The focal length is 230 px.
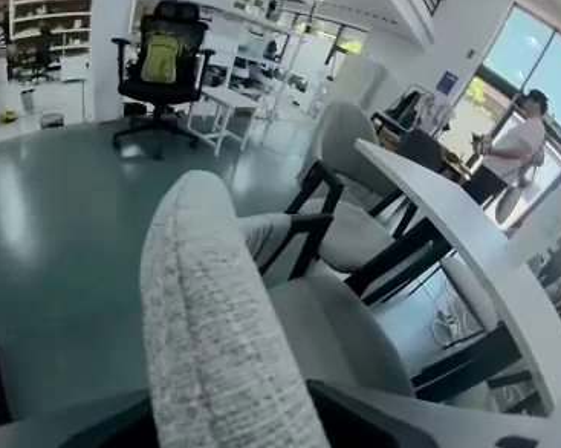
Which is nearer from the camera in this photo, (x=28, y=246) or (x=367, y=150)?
(x=367, y=150)

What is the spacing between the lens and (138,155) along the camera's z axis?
1.417 m

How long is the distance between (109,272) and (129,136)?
4.259ft

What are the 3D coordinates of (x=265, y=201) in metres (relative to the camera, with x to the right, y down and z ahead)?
(-0.099, -0.154, 1.551)

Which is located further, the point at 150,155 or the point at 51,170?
the point at 150,155

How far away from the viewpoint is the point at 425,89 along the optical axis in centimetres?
389.3

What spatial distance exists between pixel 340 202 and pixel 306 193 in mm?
293

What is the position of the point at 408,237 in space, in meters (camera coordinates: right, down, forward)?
(0.321, 0.026, 0.558)

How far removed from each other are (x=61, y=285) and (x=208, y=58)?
1559 mm

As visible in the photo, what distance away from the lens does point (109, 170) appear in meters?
1.198

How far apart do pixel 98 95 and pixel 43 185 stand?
3.269 feet

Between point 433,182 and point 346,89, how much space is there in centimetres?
498.3

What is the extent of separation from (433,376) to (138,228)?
1.674 metres

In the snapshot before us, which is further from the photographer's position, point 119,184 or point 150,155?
point 150,155

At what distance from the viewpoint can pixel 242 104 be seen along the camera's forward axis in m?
1.638

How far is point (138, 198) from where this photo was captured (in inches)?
44.16

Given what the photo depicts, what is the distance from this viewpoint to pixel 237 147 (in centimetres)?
203.6

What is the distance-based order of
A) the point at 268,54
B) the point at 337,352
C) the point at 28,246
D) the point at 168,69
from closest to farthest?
the point at 337,352
the point at 28,246
the point at 168,69
the point at 268,54

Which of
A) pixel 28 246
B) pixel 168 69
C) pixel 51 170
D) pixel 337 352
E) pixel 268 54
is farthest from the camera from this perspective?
pixel 268 54

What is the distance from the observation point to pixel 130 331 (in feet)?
2.082

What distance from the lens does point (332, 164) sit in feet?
2.937

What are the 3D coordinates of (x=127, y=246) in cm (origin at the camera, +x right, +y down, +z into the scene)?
(-66.9, 8.2, 87.6)

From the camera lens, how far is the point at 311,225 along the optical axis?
16.86 inches
